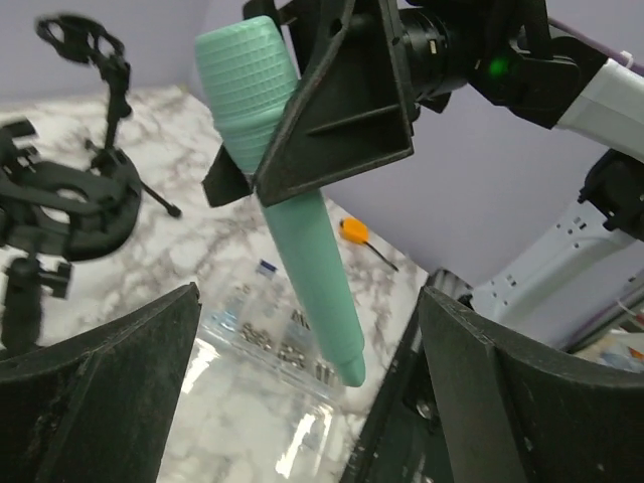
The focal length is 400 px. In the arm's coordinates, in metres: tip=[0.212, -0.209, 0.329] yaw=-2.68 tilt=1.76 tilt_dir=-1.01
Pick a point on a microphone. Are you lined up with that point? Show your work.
Microphone: at (302, 231)
Going straight down, the gripper lands: below the picture
Offset right in the picture ≈ 0.002 m
Offset up in the picture ≈ 0.063 m
Picture right, in the arm's axes = (cos(yaw), sin(yaw)) = (cos(-2.68), sin(-2.68)) = (-0.895, -0.445)
Picture up, in the arm's axes = (-sin(yaw), cos(yaw)) = (0.445, -0.895)
Move = offset right * picture right + offset up * picture up = 0.002 * (-0.895, -0.445) + 0.063 * (0.445, -0.895) = (0.026, -0.057) m
Target = tip + move = (0.212, -0.209) + (0.026, -0.057) = (0.238, -0.266) m
Distance to move = sqrt(0.026^2 + (-0.057)^2) = 0.063 m
Lined up (within 0.02 m)? 0.063 >= 0.02, so no
